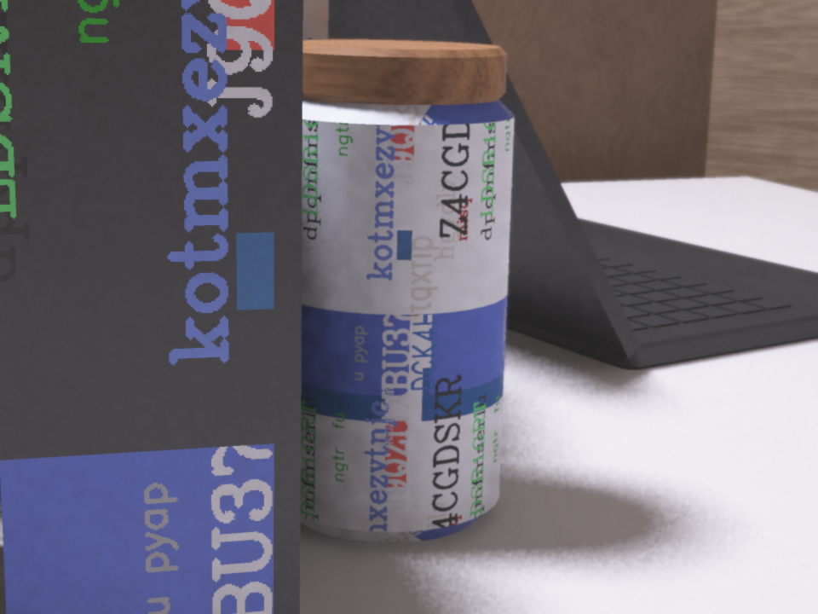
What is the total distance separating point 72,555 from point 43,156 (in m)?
0.082

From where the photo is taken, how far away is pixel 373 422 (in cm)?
39.8

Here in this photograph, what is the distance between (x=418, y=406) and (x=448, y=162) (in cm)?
7.0

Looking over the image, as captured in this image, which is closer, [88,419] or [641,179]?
[88,419]

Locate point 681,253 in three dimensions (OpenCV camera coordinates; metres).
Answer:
(0.159, -0.031, 0.813)

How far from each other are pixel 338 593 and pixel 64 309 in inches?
5.44

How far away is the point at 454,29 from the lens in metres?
0.524

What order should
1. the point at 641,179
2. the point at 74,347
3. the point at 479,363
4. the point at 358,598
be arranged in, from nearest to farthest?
the point at 74,347
the point at 358,598
the point at 479,363
the point at 641,179

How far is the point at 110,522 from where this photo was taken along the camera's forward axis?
0.938ft

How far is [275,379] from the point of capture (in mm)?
288

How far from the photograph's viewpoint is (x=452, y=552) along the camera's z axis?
1.335 ft

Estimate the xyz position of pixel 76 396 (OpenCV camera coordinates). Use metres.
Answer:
(-0.066, 0.018, 0.278)

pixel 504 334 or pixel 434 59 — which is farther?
pixel 504 334

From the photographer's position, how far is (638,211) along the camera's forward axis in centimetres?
104.0

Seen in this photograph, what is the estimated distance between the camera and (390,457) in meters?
0.400

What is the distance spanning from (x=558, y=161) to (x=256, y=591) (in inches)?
39.65

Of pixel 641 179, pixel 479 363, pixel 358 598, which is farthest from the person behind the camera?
pixel 641 179

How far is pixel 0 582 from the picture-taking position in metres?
0.379

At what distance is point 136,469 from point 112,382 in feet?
0.063

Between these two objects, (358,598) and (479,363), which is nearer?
(358,598)

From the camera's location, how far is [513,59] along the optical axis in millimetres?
1232

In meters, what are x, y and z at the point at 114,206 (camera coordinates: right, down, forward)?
(-0.057, -0.020, 0.272)

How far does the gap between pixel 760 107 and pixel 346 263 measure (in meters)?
2.976
